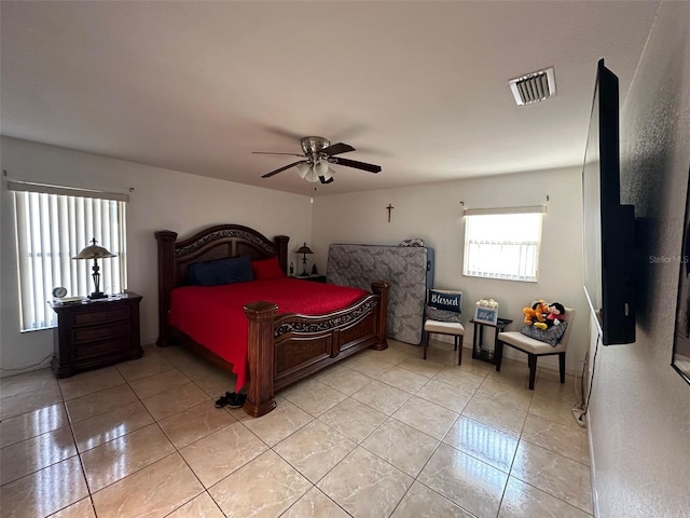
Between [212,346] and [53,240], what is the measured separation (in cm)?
212

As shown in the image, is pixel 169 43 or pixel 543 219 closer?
pixel 169 43

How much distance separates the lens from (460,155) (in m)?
2.79

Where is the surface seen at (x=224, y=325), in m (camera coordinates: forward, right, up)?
(2.64, -1.14, -0.63)

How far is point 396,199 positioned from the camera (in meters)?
4.49

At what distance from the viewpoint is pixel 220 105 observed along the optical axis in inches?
73.6

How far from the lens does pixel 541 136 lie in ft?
7.39

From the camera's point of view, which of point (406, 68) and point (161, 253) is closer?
point (406, 68)

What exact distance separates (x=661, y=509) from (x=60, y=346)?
165 inches

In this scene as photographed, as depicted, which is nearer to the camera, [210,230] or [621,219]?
[621,219]

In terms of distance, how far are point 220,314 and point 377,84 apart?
2363 mm

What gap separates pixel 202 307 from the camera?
3.01 m

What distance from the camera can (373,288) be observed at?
3840 mm

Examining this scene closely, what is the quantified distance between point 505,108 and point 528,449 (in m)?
2.37

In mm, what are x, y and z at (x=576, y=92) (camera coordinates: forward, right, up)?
(1602, 1323, 953)

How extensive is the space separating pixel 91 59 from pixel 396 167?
2.67 m

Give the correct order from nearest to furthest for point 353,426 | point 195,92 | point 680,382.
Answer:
point 680,382 < point 195,92 < point 353,426

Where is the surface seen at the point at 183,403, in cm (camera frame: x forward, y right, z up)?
(246, -142, -126)

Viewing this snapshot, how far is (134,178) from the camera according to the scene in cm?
347

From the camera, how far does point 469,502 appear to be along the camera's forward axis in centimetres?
160

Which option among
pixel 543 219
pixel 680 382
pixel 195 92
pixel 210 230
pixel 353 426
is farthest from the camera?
pixel 210 230

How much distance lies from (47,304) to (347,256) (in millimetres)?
3739

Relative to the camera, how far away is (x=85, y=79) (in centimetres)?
160
